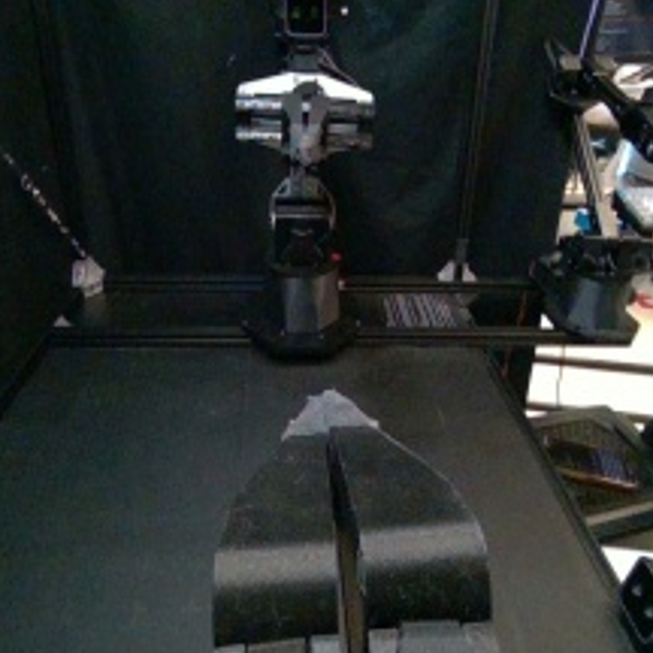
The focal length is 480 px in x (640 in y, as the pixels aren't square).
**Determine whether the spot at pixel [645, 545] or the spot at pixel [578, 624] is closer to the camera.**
the spot at pixel [578, 624]

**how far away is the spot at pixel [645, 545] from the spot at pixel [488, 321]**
43 cm

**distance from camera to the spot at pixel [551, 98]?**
92 cm

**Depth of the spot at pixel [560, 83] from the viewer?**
89 cm

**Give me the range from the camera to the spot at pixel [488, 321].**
107 cm

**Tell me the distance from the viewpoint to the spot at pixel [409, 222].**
99 cm

